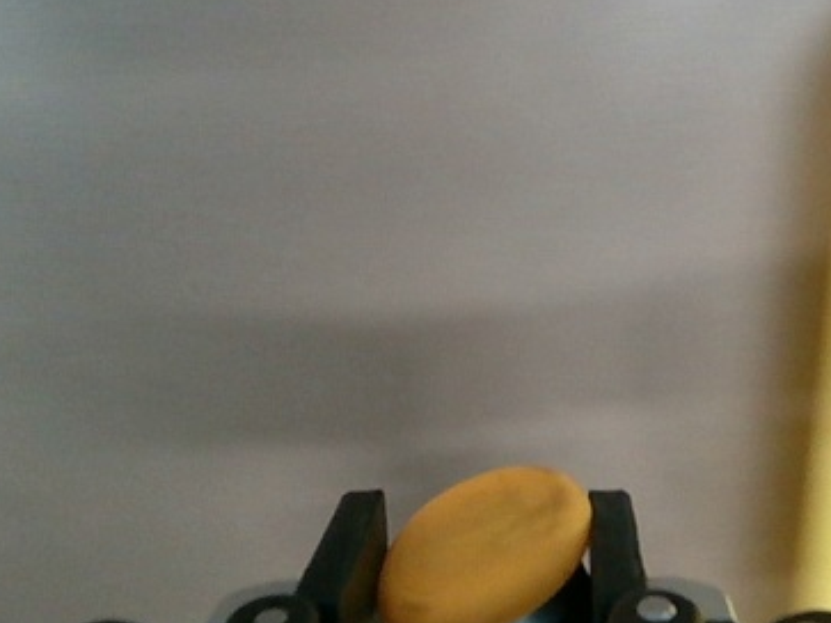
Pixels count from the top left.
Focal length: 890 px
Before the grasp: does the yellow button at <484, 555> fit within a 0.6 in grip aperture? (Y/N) N.
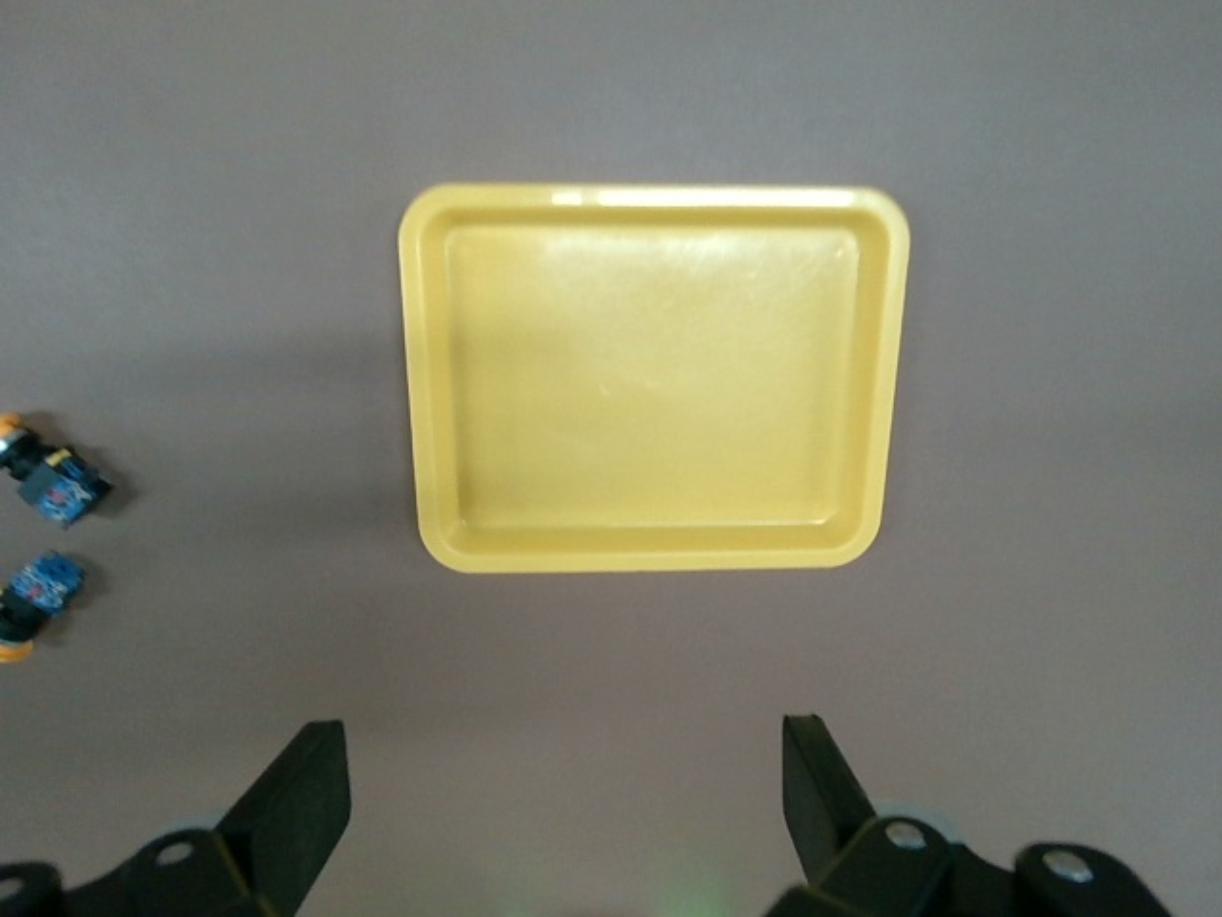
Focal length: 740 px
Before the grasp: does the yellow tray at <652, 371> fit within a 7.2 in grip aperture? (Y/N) N.
